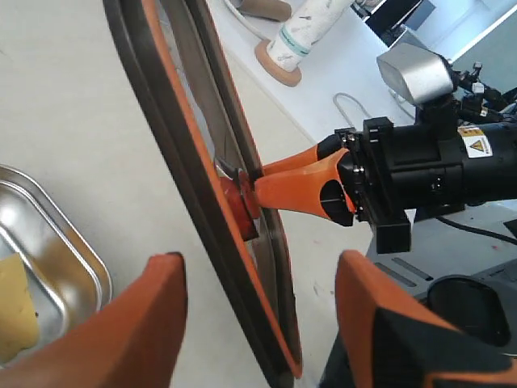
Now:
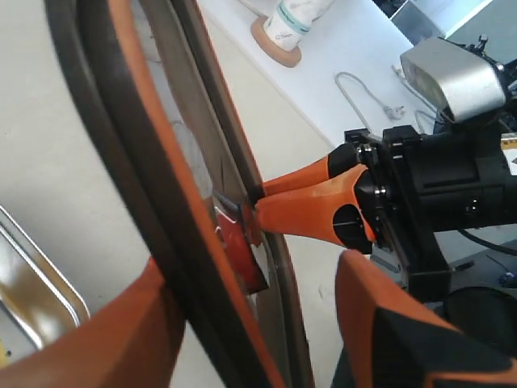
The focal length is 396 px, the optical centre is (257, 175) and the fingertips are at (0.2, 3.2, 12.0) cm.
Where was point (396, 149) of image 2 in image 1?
[372, 135]
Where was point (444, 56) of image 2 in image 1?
[408, 54]
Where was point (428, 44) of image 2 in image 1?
[398, 48]
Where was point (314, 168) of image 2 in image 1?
[305, 154]
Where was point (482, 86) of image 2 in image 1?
[434, 74]
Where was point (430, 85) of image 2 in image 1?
[398, 78]
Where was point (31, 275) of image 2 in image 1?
[60, 246]
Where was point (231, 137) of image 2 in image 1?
[233, 116]
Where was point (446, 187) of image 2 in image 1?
[413, 164]
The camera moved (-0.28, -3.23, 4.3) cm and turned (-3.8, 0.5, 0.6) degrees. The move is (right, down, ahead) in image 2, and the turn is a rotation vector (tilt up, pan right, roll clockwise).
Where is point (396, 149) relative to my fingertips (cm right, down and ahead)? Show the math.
Match in image 1: (372, 135)
Lens distortion: small
With the camera's turn undone = (372, 135) rotated by (3.8, -0.5, -0.6) degrees = (369, 107)
Parallax in y = 107 − 149 = -42 px
Pixels from centre = 107 − 175 = -68 px
Depth = (focal length × move down − pixels from centre × move ahead) ÷ parallax = (396 × (-3.23) − (-68) × 4.3) ÷ (-42) = (-1279.08 − (-292.4)) ÷ (-42) = -986.68 ÷ (-42) = 23.5 cm
Right of the camera = (x − centre x) × depth ÷ focal length = (396 − 257) × 23.5 ÷ 396 = 8.2 cm
Down from the camera = (y − centre y) × depth ÷ focal length = (149 − 175) × 23.5 ÷ 396 = -1.5 cm
From the fingertips = (right, down, depth) − fingertips = (8.2, -1.5, 23.5) − (0.2, 3.2, 12.0) = (8.0, -4.7, 11.5) cm
Between the fingers? no
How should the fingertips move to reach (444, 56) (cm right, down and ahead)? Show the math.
Match in image 1: (408, 54)
Lens distortion: small
With the camera's turn undone = (408, 54) rotated by (3.8, -0.5, -0.6) degrees = (406, 23)
Parallax in x = 406 − 444 = -38 px
Pixels from centre = 406 − 257 = 149 px
Depth = (focal length × move right − pixels from centre × move ahead) ÷ parallax = (396 × (-0.28) − 149 × 4.3) ÷ (-38) = (-110.88 − 640.7) ÷ (-38) = -751.58 ÷ (-38) = 19.8 cm
Right of the camera = (x − centre x) × depth ÷ focal length = (444 − 257) × 19.8 ÷ 396 = 9.3 cm
Down from the camera = (y − centre y) × depth ÷ focal length = (56 − 175) × 19.8 ÷ 396 = -6.0 cm
From the fingertips = (right, down, depth) − fingertips = (9.3, -6.0, 19.8) − (0.2, 3.2, 12.0) = (9.1, -9.2, 7.8) cm
Between the fingers? no
